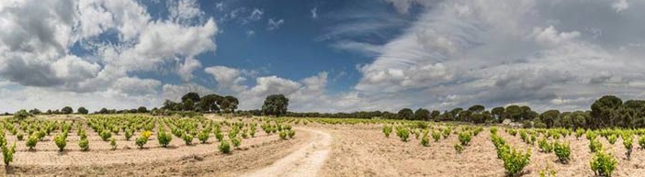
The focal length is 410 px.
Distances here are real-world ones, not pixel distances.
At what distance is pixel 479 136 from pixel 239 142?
21.1 m

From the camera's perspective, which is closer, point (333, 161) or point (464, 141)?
point (333, 161)

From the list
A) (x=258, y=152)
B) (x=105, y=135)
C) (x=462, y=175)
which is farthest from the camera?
(x=105, y=135)

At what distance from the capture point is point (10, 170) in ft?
59.6

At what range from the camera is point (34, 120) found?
6659cm

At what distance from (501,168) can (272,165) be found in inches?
420

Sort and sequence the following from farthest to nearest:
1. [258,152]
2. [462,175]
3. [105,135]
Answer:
1. [105,135]
2. [258,152]
3. [462,175]

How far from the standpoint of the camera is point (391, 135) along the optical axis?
42.5 metres

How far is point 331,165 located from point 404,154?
254 inches

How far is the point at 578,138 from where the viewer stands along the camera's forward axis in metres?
28.7

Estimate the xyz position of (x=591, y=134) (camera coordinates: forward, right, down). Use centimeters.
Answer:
(2474, 1655, 283)

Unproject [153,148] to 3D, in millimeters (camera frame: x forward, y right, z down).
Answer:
(26714, -10973, 3885)

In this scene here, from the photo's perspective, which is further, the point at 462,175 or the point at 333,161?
the point at 333,161

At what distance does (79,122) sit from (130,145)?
134 feet

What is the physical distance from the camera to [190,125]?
171 feet

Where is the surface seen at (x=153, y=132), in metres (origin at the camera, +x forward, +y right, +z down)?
(49.17, -20.21, 5.28)

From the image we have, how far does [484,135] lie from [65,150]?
32295 millimetres

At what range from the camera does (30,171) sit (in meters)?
18.2

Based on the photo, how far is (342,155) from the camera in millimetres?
24210

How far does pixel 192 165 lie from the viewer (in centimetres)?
2066

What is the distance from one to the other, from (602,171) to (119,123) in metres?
61.2

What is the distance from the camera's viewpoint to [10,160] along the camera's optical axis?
18.4 metres

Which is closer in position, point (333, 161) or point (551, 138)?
point (333, 161)
